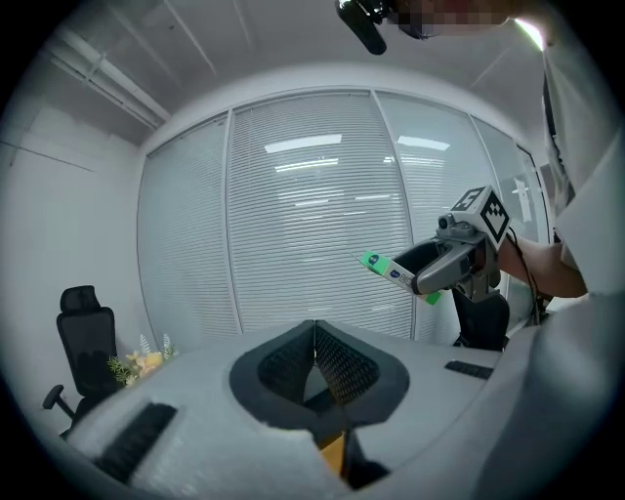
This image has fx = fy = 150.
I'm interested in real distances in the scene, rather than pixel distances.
**Work out how far pixel (211, 261) is from pixel (181, 305). Answer in a sentence.**
Taking depth into account, pixel (211, 261) and pixel (181, 305) are 49.7 cm apart.

**I want the one farther from the camera, pixel (181, 305) or pixel (431, 201). Answer in a sentence.**
Measured from the camera, the farther of pixel (181, 305) and pixel (431, 201) is pixel (181, 305).

**How far is pixel (211, 261) from where the picture was taken? Answer in a sentence.**
Pixel (211, 261) appears at a camera distance of 83.0 cm.

**Could you estimate how far pixel (349, 168) is from the camera? Answer in a sentence.**
The distance from the camera to pixel (349, 168) is 77.3 cm.

